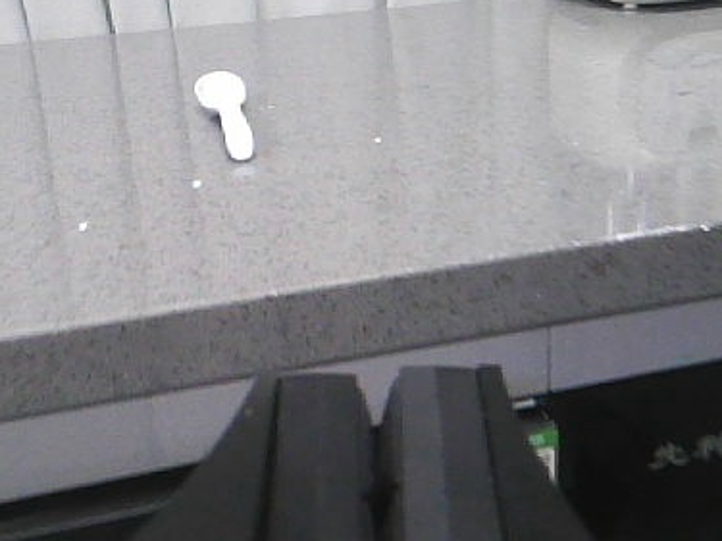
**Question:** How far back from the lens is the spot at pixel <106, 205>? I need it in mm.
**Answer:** 550

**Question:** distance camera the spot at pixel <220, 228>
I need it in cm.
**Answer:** 51.1

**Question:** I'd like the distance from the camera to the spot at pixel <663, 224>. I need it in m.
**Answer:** 0.476

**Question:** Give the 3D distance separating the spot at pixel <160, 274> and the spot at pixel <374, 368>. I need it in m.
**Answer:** 0.113

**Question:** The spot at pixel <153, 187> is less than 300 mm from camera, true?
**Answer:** No

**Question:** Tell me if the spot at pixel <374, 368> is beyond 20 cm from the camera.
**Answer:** Yes

